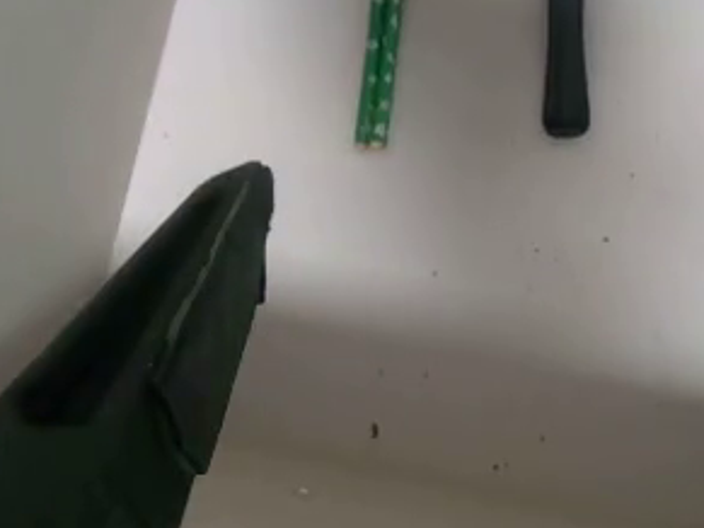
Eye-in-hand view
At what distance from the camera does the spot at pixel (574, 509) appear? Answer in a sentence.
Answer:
The distance from the camera to the spot at pixel (574, 509) is 33.7 centimeters.
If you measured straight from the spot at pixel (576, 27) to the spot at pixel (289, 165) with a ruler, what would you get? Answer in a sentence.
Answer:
As the crow flies, the spot at pixel (576, 27) to the spot at pixel (289, 165) is 14.4 centimeters.
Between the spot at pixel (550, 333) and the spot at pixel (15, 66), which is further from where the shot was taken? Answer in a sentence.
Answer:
From the camera's viewpoint, the farther of the spot at pixel (15, 66) and the spot at pixel (550, 333) is the spot at pixel (550, 333).
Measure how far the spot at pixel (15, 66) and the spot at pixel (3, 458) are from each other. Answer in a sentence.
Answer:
The vector from the spot at pixel (15, 66) to the spot at pixel (3, 458) has a length of 23.2 centimeters.
